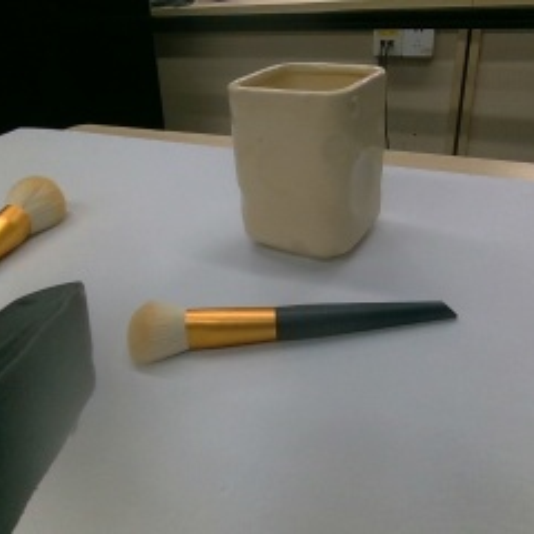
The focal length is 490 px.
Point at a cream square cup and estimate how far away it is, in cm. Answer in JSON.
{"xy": [308, 105], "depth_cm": 26.3}
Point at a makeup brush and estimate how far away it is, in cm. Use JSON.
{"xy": [32, 214], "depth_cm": 36.9}
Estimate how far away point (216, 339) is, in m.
0.248
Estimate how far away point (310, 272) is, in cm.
30.8
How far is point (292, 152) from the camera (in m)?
0.282
